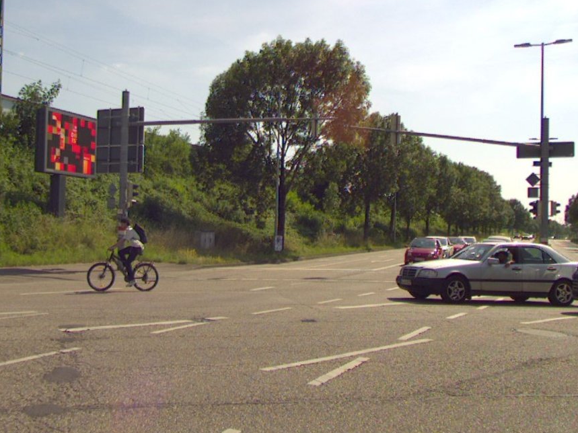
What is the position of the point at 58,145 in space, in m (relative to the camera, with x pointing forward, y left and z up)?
(28.87, 10.38, 3.06)

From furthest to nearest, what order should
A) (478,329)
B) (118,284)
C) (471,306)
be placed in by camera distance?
1. (118,284)
2. (471,306)
3. (478,329)

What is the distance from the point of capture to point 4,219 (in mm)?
25110

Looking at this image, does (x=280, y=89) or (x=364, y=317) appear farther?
(x=280, y=89)

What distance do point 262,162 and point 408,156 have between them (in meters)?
20.5

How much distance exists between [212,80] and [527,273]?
29.3 meters

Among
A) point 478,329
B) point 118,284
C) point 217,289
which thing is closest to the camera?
point 478,329

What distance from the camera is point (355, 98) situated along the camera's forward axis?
135ft

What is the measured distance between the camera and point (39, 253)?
80.2 ft

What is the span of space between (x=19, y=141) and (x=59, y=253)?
1302cm

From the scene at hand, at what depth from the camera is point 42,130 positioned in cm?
2805

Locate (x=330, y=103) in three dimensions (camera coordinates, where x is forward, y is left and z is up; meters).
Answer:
(44.81, -2.56, 7.21)

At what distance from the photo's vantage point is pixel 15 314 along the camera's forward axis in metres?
10.6

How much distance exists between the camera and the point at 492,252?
15.9 meters

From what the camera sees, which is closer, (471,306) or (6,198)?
(471,306)

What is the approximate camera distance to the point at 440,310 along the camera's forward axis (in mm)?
12761

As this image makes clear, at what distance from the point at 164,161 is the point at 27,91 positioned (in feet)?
49.4

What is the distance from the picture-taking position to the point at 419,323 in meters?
10.3

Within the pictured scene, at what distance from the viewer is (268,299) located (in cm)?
1430

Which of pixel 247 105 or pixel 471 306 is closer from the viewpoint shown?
pixel 471 306

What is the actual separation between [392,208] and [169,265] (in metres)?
51.3

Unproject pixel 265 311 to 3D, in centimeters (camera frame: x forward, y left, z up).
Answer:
(1158, 43, -158)

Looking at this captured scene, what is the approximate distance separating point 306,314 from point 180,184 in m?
37.3
